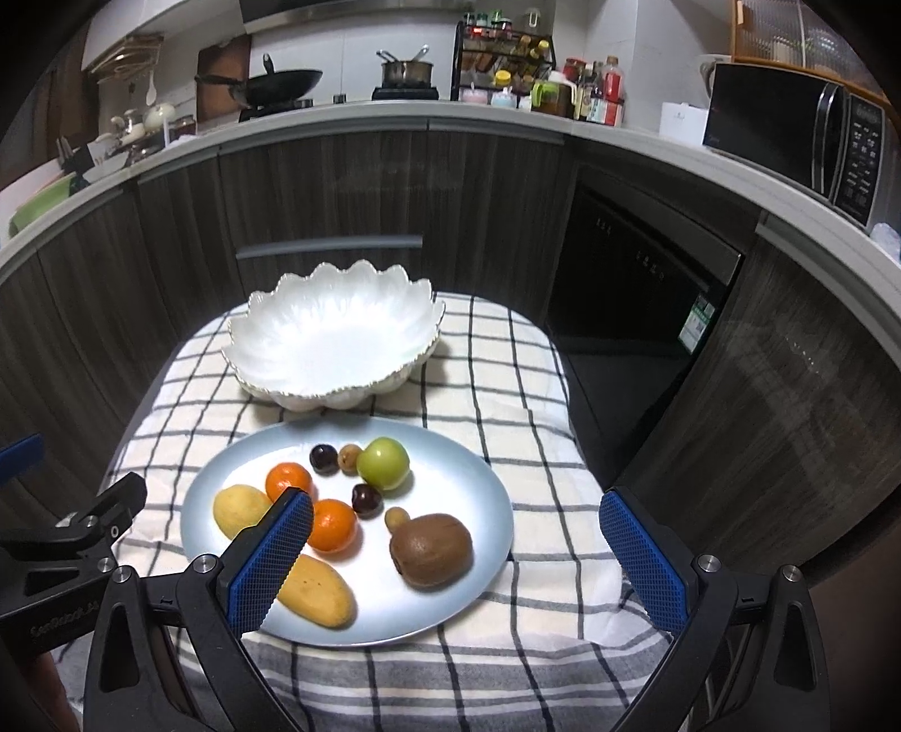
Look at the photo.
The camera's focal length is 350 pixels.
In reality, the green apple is 4.5 centimetres wide.
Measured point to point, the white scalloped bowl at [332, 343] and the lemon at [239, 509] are 29.0 centimetres apart.
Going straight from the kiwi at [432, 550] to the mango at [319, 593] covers 9.3 centimetres.
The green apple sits 29.4 centimetres from the camera.
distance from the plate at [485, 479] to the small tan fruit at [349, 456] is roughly 13.0 centimetres
